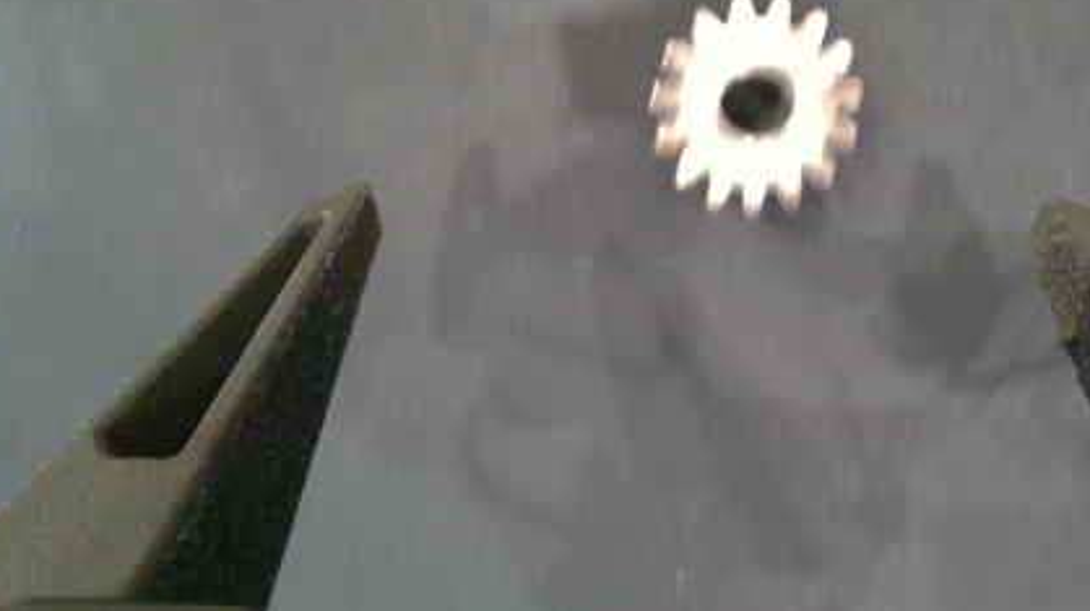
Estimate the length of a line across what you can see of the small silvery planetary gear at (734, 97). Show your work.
True size ≈ 4.2 cm
Edge pixels: (656, 82), (855, 122)
Size in the image = √((855 - 656)² + (122 - 82)²) = 203 px
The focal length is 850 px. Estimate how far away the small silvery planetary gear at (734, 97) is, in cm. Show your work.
Distance from the camera = focal length × true size / size in the image = 850 × 4.2 / 203 = 17.6 cm
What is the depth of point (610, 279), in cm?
20.5
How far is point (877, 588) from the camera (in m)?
0.226
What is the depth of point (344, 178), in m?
0.198
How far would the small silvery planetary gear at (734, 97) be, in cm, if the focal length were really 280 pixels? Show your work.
Distance from the camera = focal length × true size / size in the image = 280 × 4.2 / 203 = 5.8 cm
